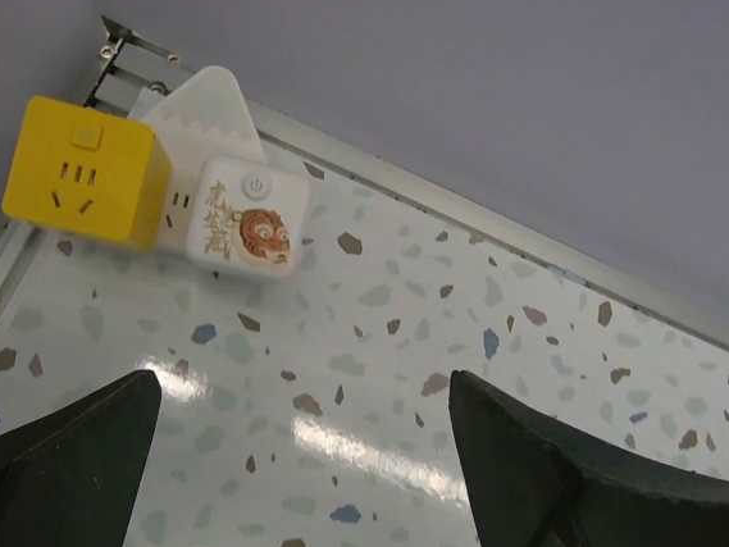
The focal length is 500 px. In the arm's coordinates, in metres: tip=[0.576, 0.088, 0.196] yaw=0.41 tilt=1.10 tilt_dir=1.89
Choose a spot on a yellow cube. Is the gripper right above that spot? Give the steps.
Yellow cube: at (89, 173)
Spot straight below the gripper: (260, 403)
Error right in the image ≈ -0.091 m
Error up in the image ≈ 0.102 m
Image right, in the arm's axes = (cos(yaw), sin(yaw)) = (cos(0.41), sin(0.41)) = (0.917, 0.399)
Image up, in the arm's axes = (-sin(yaw), cos(yaw)) = (-0.399, 0.917)
Move = error right × image right + error up × image up = -0.091 × (0.917, 0.399) + 0.102 × (-0.399, 0.917) = (-0.124, 0.057) m
Target = tip + move = (0.576, 0.088) + (-0.124, 0.057) = (0.452, 0.145) m
Distance to move = √((-0.124)² + 0.057²) = 0.136 m
Lined up (within 0.02 m)? 0.136 ≥ 0.02, so no
